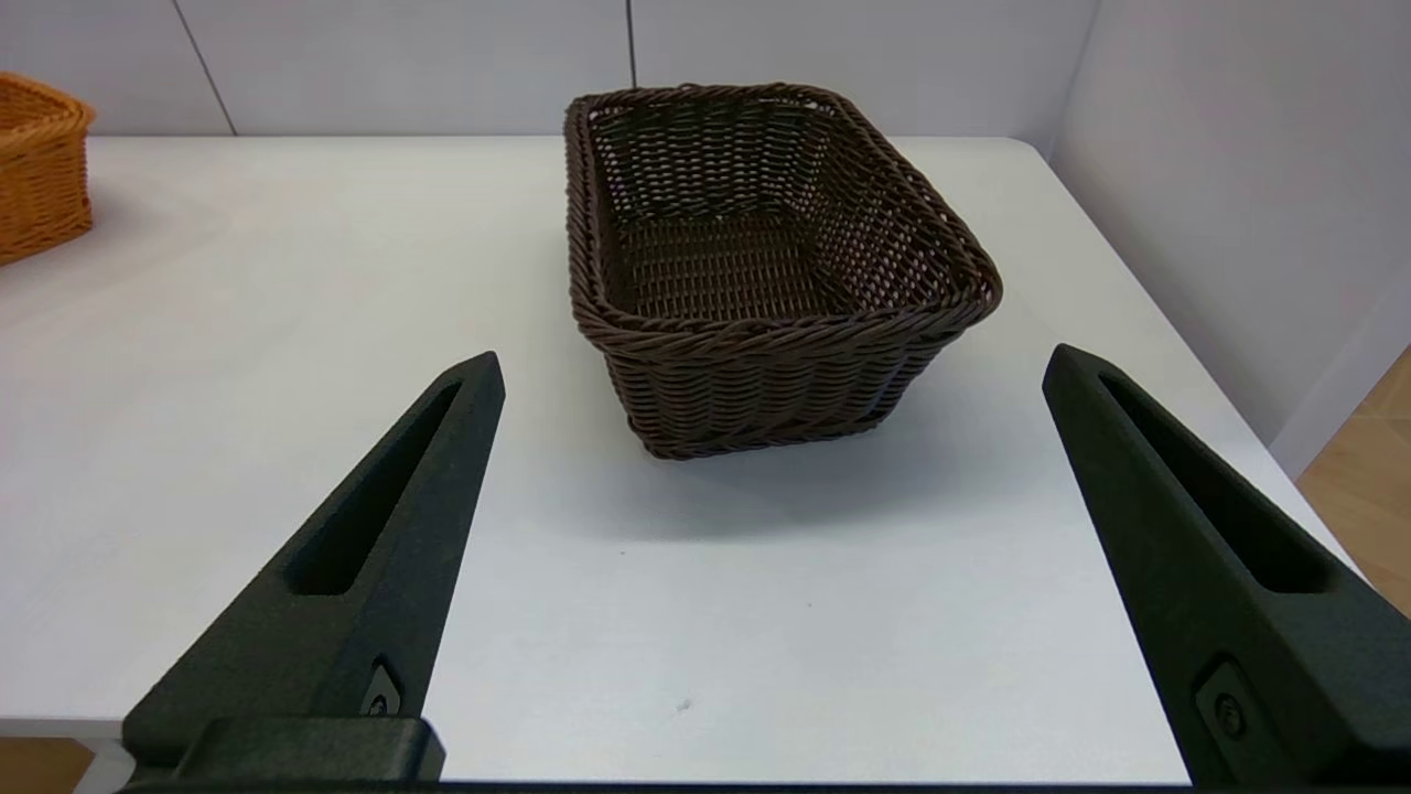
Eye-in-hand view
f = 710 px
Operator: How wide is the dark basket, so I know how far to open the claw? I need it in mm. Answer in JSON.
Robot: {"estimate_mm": 194}
